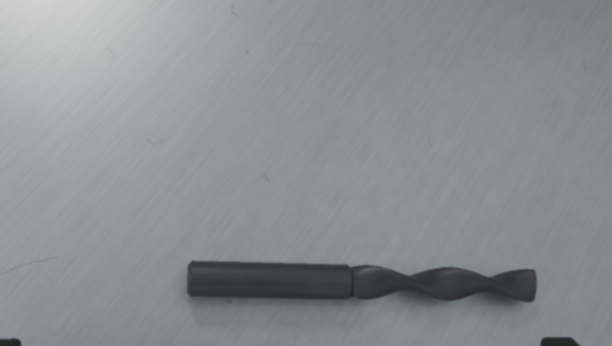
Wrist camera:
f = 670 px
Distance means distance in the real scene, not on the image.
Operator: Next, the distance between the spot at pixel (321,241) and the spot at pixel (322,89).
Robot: 0.052 metres
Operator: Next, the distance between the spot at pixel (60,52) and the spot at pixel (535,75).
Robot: 0.164 metres
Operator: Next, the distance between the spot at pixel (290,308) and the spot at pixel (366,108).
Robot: 0.072 metres
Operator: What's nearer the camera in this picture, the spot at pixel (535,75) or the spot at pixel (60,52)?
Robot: the spot at pixel (60,52)
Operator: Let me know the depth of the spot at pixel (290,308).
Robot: 0.200 metres
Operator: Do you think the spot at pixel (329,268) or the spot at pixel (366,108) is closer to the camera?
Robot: the spot at pixel (329,268)
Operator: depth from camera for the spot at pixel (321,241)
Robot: 0.208 metres
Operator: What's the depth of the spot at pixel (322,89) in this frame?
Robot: 0.226 metres
